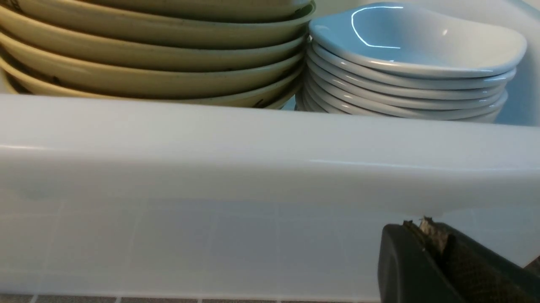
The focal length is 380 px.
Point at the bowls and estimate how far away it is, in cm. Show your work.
Position in the image: (147, 67)
Endpoints: (8, 32), (284, 58)
Apparent size = √((284 - 8)² + (58 - 32)²) = 277 px
Physical size ≈ 14.9 cm
Distance from the camera = focal length × physical size / apparent size = 380 × 14.9 / 277 = 20.4 cm
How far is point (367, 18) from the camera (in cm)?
29.6
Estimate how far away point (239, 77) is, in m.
0.214
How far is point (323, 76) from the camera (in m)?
0.235
